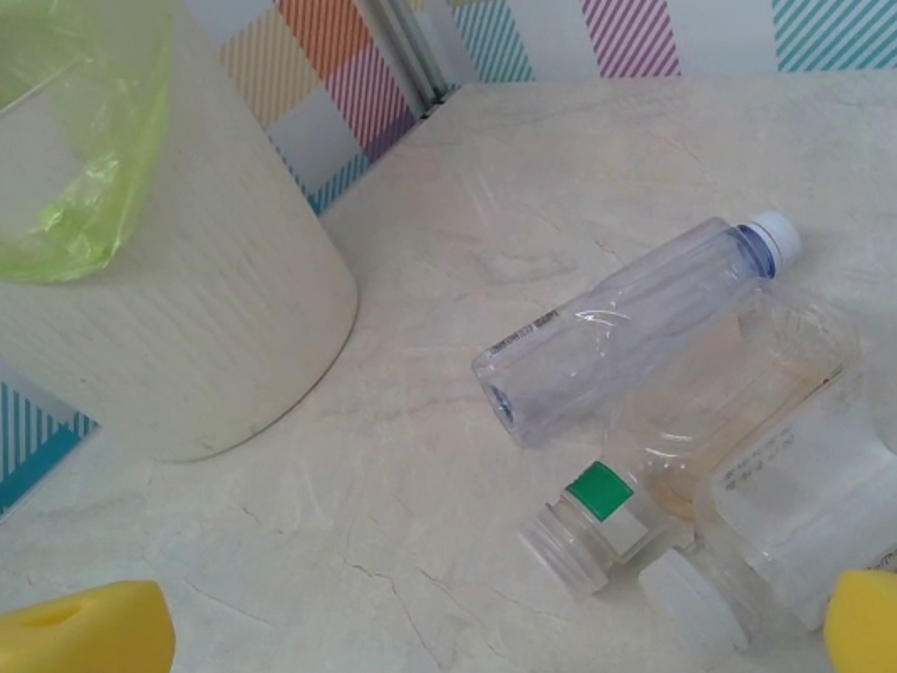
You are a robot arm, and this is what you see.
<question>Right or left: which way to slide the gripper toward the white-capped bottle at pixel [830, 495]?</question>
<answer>The answer is right.</answer>
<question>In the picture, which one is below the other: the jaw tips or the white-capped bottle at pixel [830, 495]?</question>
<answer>In the picture, the jaw tips are below the white-capped bottle at pixel [830, 495].</answer>
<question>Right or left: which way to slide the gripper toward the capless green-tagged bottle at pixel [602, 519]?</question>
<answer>The answer is right.</answer>
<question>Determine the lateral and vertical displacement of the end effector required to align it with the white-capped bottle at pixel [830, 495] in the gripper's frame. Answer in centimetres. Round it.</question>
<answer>Move the gripper 13 cm right and 9 cm down.</answer>
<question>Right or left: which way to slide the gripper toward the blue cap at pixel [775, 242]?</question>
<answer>The answer is right.</answer>
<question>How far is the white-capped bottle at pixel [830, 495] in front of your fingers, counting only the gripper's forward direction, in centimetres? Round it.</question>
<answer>About 14 cm.</answer>
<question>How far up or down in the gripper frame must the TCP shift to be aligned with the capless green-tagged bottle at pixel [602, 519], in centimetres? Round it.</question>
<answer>It's 10 cm down in the gripper's frame.</answer>
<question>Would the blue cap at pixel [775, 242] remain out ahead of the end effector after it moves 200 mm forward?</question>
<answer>Yes.</answer>
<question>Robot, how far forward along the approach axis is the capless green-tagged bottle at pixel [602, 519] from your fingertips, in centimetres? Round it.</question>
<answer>That'd be 14 cm.</answer>
